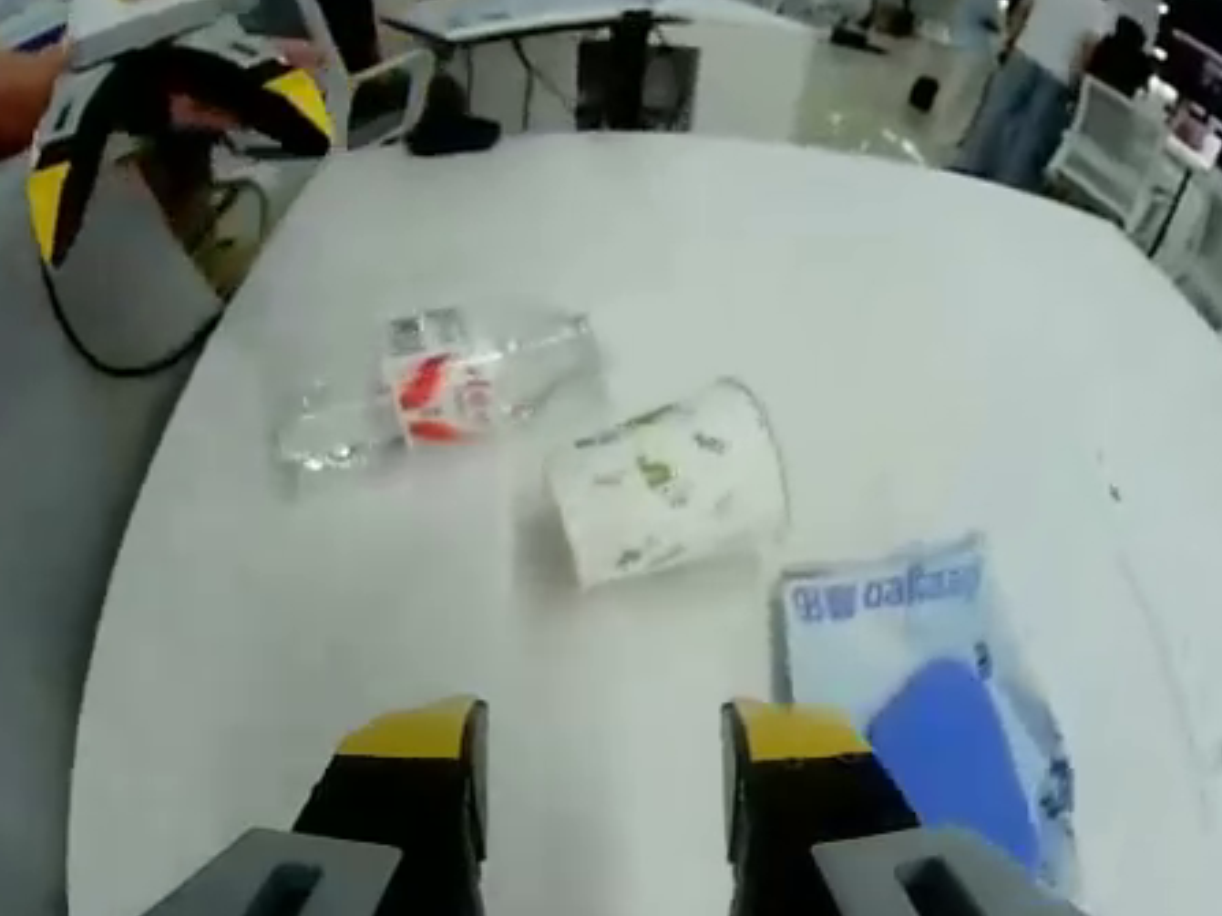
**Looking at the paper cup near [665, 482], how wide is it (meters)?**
0.055 m, roughly.

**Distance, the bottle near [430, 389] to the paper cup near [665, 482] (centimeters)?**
Estimated: 11.0 cm.

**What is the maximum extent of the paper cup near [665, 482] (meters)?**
0.079 m or so.

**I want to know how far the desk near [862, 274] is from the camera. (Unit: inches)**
About 15.8 in.

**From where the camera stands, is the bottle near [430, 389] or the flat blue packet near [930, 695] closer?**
The flat blue packet is the nearer one.

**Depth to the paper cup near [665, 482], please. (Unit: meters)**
I'd estimate 0.197 m.

